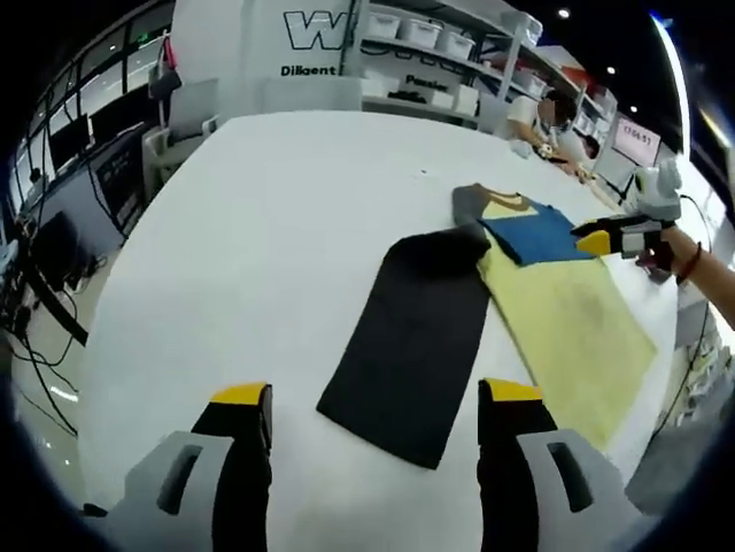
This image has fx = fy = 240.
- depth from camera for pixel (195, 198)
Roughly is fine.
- 11 inches
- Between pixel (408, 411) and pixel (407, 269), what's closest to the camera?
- pixel (408, 411)
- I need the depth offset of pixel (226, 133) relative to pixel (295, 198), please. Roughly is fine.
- 8 inches
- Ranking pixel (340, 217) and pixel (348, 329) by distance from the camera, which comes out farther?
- pixel (340, 217)
